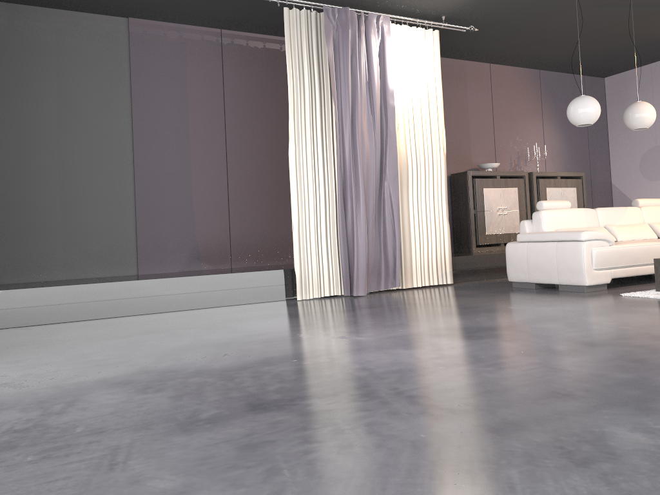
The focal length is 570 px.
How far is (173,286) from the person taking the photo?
507 cm

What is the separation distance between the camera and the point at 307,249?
217 inches

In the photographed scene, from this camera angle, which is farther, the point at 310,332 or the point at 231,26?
the point at 231,26

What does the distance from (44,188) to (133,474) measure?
4802mm

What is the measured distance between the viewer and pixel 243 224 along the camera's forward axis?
6.45m

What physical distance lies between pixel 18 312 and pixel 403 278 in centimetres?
356

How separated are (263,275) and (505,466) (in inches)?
166

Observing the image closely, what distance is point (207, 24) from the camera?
6.30 meters

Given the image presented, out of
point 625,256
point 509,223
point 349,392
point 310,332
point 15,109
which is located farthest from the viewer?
point 509,223

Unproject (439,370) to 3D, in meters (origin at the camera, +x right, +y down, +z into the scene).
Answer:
(0.46, 0.63, 2.39)

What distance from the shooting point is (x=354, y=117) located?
5.66 m

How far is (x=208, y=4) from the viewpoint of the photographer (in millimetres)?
5761

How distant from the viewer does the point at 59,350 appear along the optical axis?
3342 mm

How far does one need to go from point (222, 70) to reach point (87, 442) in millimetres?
5294

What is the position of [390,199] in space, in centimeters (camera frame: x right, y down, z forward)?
(62, -20, 583)

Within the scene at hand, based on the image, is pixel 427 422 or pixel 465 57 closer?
pixel 427 422

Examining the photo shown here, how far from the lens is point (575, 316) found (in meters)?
3.64

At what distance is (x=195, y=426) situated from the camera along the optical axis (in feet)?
5.93

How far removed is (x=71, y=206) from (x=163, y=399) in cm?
410

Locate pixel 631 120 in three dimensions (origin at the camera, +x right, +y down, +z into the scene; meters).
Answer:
(3.12, -1.03, 5.91)

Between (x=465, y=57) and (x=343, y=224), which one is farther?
(x=465, y=57)

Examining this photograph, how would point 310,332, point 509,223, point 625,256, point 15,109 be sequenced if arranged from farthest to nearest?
point 509,223 > point 15,109 > point 625,256 > point 310,332

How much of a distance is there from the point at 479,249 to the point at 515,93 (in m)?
2.60
